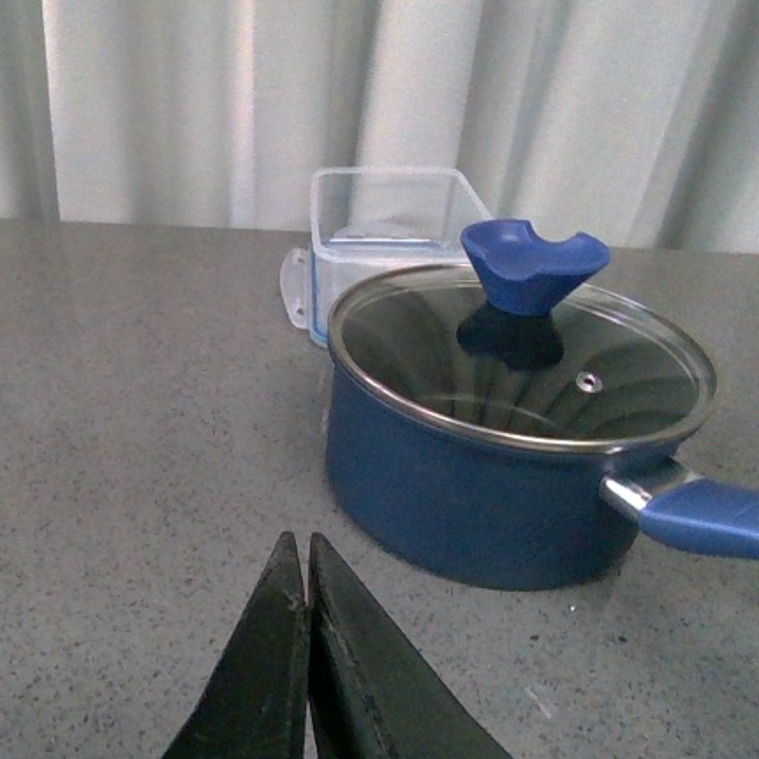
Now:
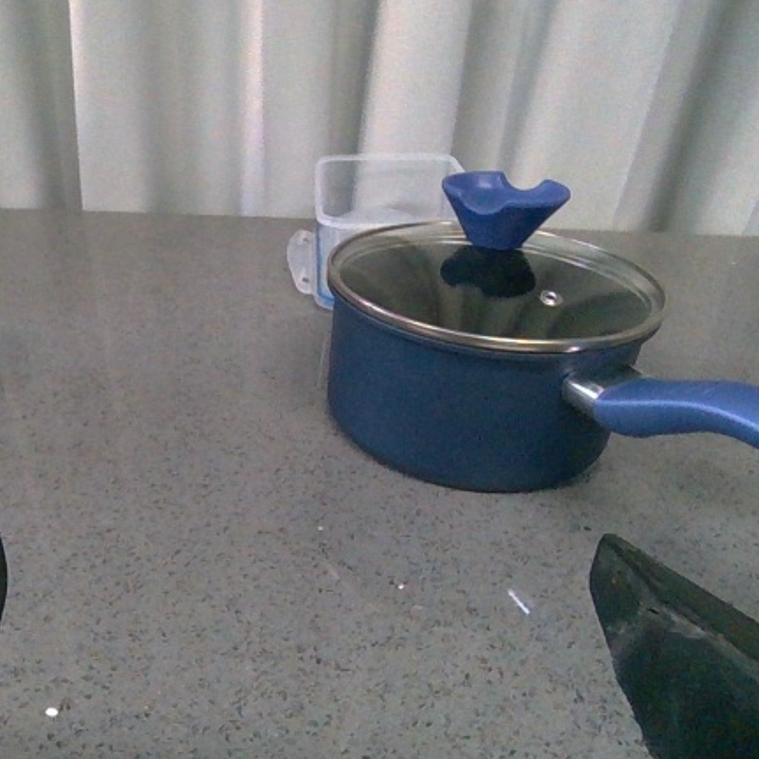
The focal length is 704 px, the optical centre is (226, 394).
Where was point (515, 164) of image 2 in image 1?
[525, 172]
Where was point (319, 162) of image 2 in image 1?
[315, 175]
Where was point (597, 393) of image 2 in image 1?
[642, 500]
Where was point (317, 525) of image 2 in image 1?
hidden
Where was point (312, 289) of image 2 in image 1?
[307, 323]
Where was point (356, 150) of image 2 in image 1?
[355, 159]
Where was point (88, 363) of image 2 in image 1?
[60, 416]
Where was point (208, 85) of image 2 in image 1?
[195, 87]
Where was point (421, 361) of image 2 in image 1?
[437, 453]
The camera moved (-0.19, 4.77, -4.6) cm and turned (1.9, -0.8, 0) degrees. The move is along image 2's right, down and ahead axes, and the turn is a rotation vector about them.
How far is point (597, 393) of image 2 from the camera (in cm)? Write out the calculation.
Match in image 1: (642, 500)
Lens distortion: small
Corrected for the turn = (642, 500) rotated by (-1.9, 0.8, 0) degrees = (658, 525)
Disparity in y = 525 - 393 = 132 px
Pixels from centre = 525 - 394 = 131 px
Depth = (focal length * move down - pixels from centre * move ahead) / disparity = (704 * 4.77 - 131 * (-4.6)) / 132 = (3358.08 - (-602.6)) / 132 = 3960.68 / 132 = 30.0 cm
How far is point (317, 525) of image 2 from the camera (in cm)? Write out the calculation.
Match in image 1: hidden, so can't triangulate
Depth ~ 33.2 cm
